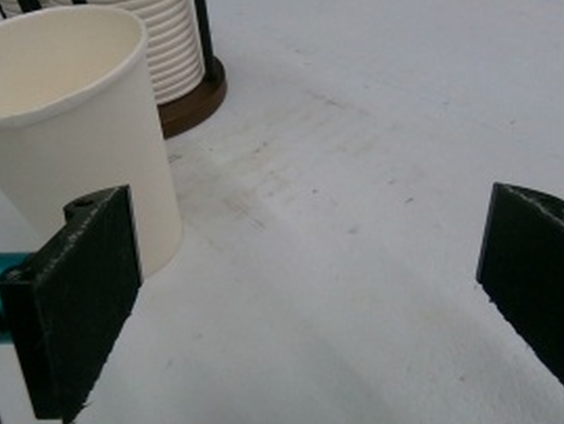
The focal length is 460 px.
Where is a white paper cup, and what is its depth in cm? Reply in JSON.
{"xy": [34, 86], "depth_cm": 17.8}
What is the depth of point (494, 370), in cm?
15.1
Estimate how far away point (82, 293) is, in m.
0.08
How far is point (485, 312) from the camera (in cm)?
16.6
